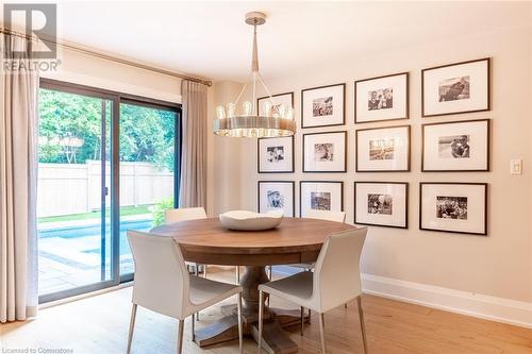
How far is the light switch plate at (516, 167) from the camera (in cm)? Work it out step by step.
Edge pixels: (516, 158), (516, 175)
Physical span ≈ 13.0 cm
Span in pixels = 175 - 158 = 17 px
Focal length ≈ 350 px
Depth = focal length · physical span / span in pixels = 350 · 13.0 / 17 = 267.6 cm
